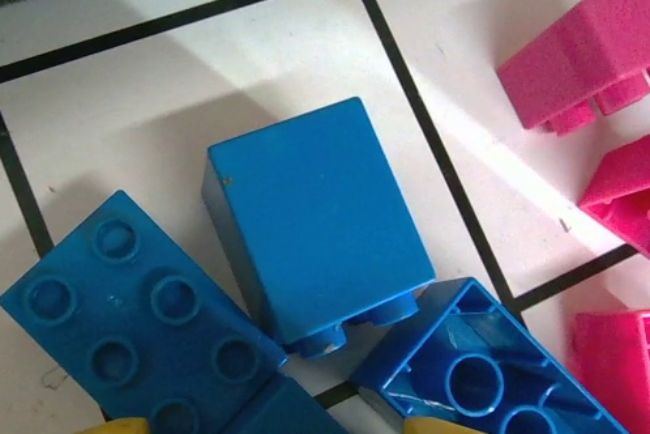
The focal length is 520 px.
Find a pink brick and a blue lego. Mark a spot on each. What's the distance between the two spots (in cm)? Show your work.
Pink brick: pixel (621, 37), depth ~ 11.1 cm
Blue lego: pixel (323, 243), depth ~ 9.4 cm
Offset in the image plane ~ 8.1 cm
Depth offset = 11.1 - 9.4 = 1.7 cm
Distance = sqrt(offset in the image plane**2 + depth offset**2) = sqrt(8.1**2 + 1.7**2) = 8.3 cm
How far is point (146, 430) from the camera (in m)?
0.090
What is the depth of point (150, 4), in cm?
12.8
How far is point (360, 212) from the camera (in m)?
0.096
